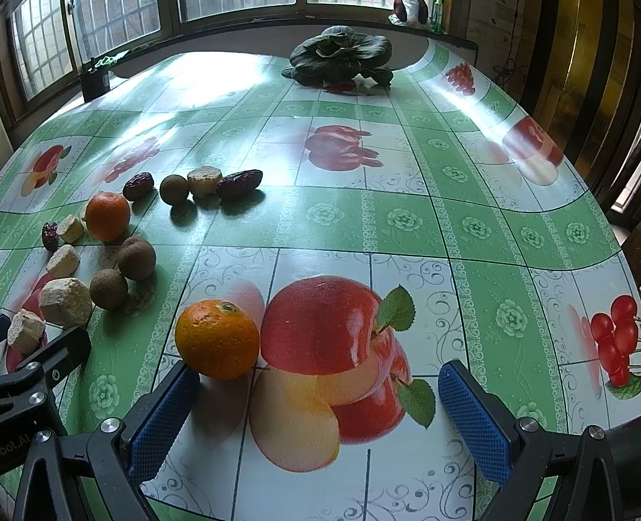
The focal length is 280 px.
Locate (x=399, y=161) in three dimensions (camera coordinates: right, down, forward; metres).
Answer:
(0.066, -0.084, 0.222)

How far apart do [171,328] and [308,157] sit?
0.545 ft

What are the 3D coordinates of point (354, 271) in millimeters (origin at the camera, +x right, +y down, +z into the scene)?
(17, 6, 146)

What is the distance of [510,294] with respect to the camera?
13.6cm

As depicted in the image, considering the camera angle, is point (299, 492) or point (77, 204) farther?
point (77, 204)

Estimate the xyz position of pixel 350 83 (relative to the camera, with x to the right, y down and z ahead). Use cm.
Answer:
(4.9, -28.7, 39.1)

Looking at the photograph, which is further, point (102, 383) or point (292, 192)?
point (292, 192)

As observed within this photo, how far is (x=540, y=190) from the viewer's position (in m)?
0.194

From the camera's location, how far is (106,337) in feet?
0.380

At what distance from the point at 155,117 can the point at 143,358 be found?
13.91 inches

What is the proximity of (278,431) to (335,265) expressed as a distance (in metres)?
0.087

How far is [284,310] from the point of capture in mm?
131

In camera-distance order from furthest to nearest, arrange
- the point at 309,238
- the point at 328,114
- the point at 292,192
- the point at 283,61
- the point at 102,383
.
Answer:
1. the point at 283,61
2. the point at 328,114
3. the point at 292,192
4. the point at 309,238
5. the point at 102,383

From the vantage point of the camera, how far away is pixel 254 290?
13.8 cm

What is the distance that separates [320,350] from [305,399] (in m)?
0.023

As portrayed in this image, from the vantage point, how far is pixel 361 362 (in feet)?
0.375

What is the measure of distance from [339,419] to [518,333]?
103 millimetres

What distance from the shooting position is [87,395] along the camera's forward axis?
0.094m

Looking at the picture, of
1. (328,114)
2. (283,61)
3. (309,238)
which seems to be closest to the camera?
(309,238)

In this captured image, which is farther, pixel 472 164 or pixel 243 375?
pixel 472 164

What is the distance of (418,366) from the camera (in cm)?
11.3

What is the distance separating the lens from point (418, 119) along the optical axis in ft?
0.973

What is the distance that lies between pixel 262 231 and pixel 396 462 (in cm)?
13.9
